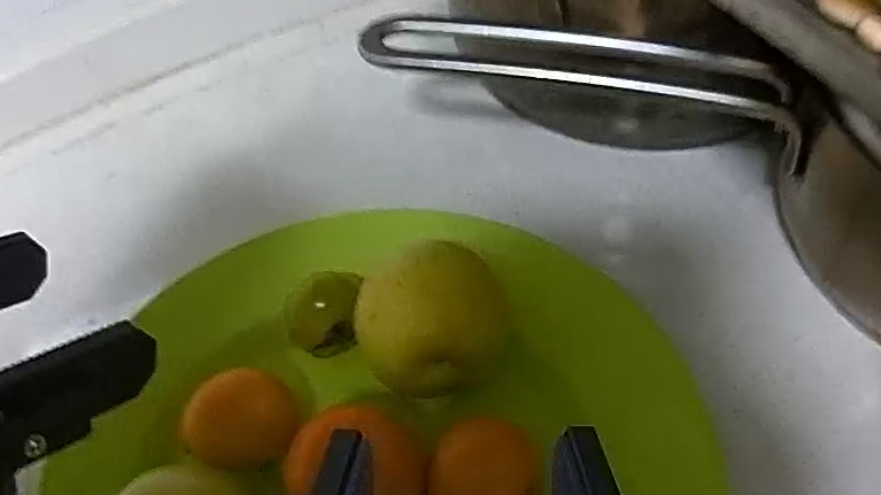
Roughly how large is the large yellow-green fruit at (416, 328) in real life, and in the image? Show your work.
Physical size ≈ 4.8 cm
Endpoints: (367, 364), (494, 274)
Apparent size = √((494 - 367)² + (364 - 274)²) = 156 px
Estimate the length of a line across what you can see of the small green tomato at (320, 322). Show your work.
Physical size ≈ 2.9 cm
Endpoints: (316, 356), (327, 271)
Apparent size = √((327 - 316)² + (356 - 271)²) = 86 px
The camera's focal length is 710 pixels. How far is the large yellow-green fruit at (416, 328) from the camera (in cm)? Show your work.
Distance from the camera = focal length · physical size / apparent size = 710 · 4.8 / 156 = 21.8 cm
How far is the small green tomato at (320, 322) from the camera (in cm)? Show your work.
Distance from the camera = focal length · physical size / apparent size = 710 · 2.9 / 86 = 23.9 cm
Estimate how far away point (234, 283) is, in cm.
26.0
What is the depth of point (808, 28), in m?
0.154
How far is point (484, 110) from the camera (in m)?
0.342
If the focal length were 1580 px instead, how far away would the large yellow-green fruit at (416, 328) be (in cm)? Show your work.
Distance from the camera = focal length · physical size / apparent size = 1580 · 4.8 / 156 = 48.6 cm
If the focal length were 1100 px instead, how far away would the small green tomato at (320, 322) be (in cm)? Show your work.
Distance from the camera = focal length · physical size / apparent size = 1100 · 2.9 / 86 = 37.1 cm
